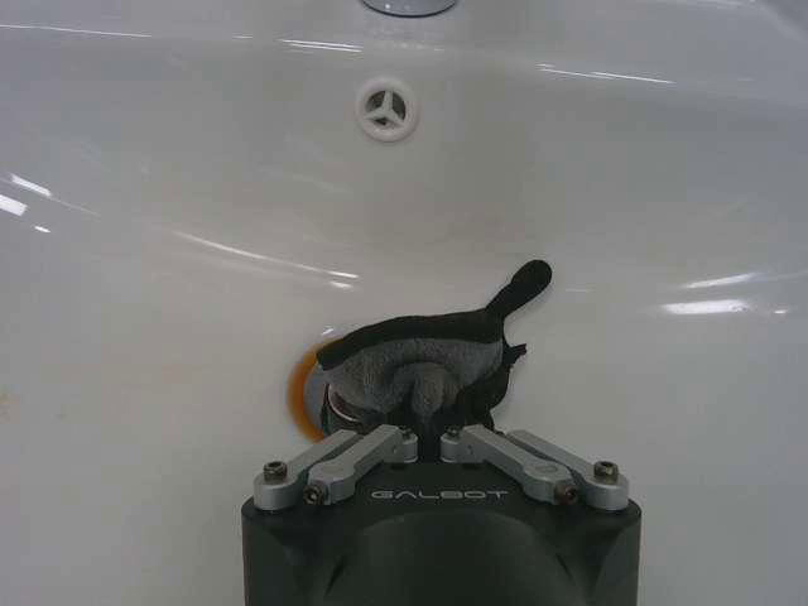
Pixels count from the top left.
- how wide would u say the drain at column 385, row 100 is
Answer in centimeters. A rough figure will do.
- About 3 centimeters.
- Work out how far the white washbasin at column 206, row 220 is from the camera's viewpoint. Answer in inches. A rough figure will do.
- The camera is 10 inches from the white washbasin at column 206, row 220.
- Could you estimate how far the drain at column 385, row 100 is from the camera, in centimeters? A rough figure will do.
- It's 22 centimeters away.
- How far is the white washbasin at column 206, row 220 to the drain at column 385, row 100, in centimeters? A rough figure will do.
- Just about 12 centimeters.
